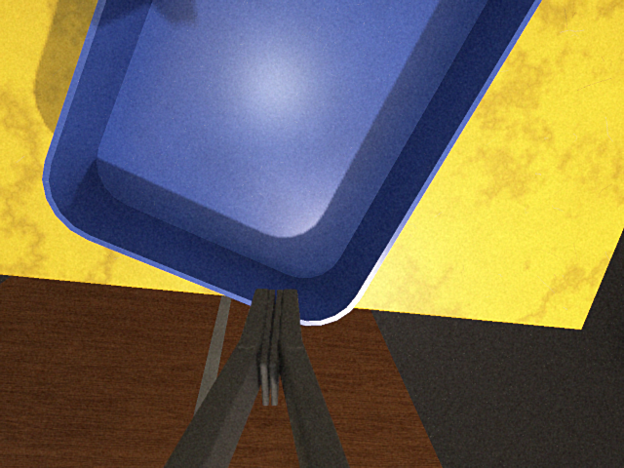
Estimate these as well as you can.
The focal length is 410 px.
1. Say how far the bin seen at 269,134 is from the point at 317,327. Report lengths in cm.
~71.8cm
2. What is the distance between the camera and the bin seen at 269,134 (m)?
~0.297m
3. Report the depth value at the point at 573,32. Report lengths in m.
~0.296m
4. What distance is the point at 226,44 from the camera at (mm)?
~275mm
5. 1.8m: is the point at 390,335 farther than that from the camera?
no
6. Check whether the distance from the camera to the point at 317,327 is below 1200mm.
yes
